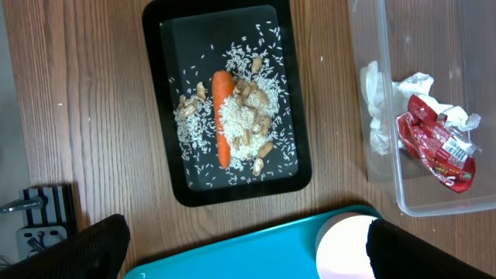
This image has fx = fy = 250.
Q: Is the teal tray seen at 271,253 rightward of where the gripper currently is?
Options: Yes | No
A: Yes
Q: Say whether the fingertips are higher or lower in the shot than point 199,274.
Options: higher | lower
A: higher
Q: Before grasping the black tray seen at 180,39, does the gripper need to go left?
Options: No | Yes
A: Yes
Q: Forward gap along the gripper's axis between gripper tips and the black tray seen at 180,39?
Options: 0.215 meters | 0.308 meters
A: 0.308 meters
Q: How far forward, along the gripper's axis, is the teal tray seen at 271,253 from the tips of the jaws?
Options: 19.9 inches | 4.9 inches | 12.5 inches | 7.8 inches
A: 7.8 inches
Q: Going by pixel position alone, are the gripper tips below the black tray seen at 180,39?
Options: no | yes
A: yes
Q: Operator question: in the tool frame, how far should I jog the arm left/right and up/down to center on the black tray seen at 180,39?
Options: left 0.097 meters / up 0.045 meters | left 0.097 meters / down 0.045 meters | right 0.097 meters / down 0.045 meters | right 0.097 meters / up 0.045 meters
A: left 0.097 meters / up 0.045 meters
